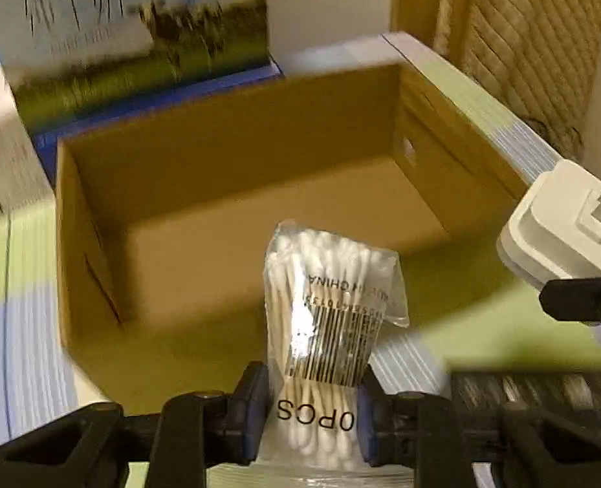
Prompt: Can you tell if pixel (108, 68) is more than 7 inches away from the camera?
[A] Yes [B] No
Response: [A]

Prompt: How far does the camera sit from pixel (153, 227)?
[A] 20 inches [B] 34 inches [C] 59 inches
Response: [A]

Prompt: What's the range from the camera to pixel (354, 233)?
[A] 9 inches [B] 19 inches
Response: [B]

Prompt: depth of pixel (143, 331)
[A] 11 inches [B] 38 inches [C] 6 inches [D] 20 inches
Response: [A]

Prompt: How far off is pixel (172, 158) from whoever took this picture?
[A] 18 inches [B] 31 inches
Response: [A]

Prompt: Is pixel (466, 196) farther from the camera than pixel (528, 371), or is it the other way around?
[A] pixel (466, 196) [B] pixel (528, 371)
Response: [A]

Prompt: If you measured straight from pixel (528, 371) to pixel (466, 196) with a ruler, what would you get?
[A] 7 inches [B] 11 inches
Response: [A]

